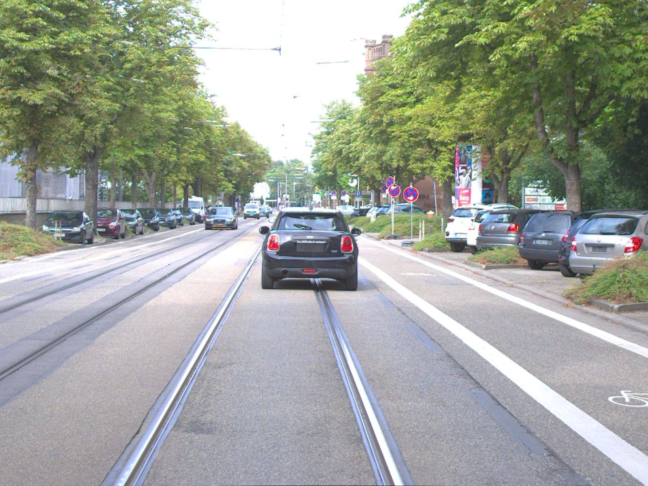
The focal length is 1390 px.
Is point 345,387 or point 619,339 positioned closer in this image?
point 345,387

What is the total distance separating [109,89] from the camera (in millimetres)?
50394

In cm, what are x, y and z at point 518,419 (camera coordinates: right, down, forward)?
(139, 125, 990)

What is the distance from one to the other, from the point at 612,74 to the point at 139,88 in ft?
84.3

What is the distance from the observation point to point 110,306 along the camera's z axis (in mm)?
19463

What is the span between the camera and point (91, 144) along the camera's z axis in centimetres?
5950

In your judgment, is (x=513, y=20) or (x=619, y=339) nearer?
(x=619, y=339)

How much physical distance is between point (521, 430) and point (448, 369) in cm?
326

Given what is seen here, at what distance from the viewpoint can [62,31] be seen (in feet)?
156

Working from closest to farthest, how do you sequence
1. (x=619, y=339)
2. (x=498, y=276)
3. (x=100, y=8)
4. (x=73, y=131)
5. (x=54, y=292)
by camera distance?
(x=619, y=339)
(x=54, y=292)
(x=498, y=276)
(x=100, y=8)
(x=73, y=131)

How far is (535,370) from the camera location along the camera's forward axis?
12.9 metres

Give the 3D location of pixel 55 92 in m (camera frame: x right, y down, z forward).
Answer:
(-8.80, -4.90, 45.44)

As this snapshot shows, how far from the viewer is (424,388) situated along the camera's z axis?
38.0ft

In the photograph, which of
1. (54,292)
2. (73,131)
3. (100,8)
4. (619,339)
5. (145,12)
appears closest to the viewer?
(619,339)

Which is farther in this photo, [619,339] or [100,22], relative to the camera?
[100,22]

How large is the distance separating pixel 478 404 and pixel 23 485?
4169 mm

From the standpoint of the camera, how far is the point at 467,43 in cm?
3893

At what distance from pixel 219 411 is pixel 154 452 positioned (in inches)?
62.0

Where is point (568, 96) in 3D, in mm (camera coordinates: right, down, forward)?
(6526, -3887, 37069)

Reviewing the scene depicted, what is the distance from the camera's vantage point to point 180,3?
61289 mm

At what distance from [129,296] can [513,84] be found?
23205 mm

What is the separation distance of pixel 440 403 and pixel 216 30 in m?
50.9

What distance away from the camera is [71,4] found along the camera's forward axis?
158 ft
